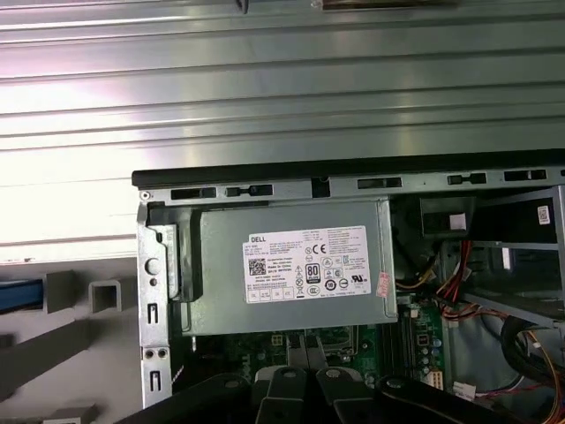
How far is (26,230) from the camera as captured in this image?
14.57 inches

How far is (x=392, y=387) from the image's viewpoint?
0.344 ft

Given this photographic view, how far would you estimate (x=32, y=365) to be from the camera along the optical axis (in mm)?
270

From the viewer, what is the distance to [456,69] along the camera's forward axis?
0.39 metres

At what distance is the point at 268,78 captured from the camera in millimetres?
384

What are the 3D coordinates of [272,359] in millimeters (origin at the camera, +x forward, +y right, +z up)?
(347, -10, -142)

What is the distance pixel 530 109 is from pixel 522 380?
291 millimetres

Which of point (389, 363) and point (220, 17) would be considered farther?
point (220, 17)

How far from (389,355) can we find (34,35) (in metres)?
0.51

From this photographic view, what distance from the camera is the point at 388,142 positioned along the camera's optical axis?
383mm

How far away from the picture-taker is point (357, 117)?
384mm

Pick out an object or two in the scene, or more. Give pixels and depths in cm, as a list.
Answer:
- grey holder (96,361): 35.6 cm
- disk (20,294): 30.0 cm

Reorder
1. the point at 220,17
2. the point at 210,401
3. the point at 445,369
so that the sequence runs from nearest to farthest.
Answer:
the point at 210,401
the point at 445,369
the point at 220,17

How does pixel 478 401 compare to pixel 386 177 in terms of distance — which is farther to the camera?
pixel 478 401

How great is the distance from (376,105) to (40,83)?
37.1cm

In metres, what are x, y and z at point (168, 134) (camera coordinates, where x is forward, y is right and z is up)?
(0.379, -0.124, 0.089)

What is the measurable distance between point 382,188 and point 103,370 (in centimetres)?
33.4

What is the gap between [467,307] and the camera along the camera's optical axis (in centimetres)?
34.3
